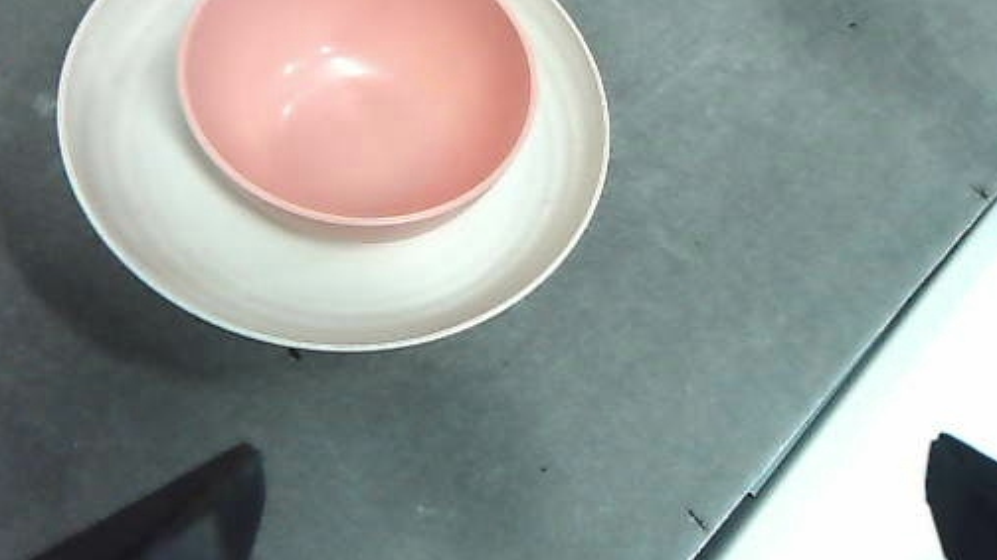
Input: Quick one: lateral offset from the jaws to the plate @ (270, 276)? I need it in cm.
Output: 12.0 centimetres left
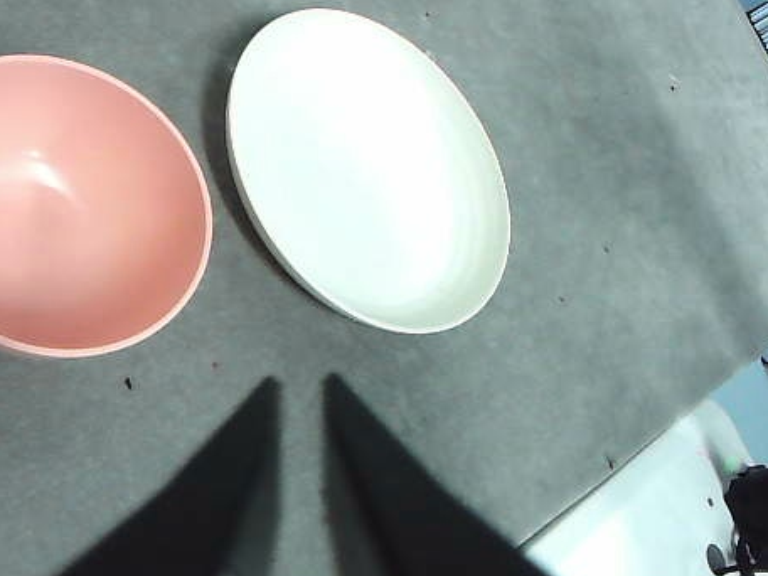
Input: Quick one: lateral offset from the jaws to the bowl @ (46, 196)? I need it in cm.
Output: 11.4 centimetres left
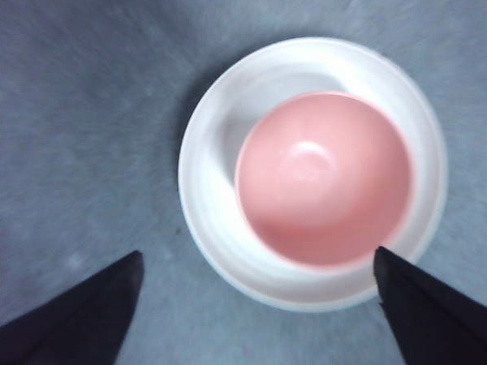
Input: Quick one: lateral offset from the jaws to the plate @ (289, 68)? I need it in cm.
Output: 2.1 centimetres right
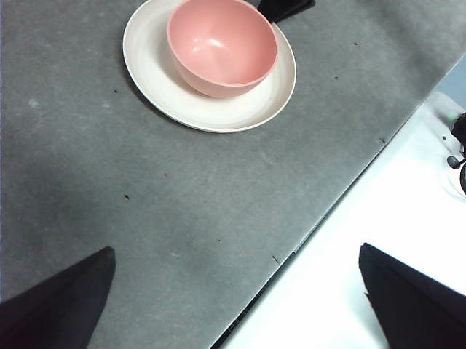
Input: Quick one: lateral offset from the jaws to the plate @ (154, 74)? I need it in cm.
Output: 9.6 centimetres left
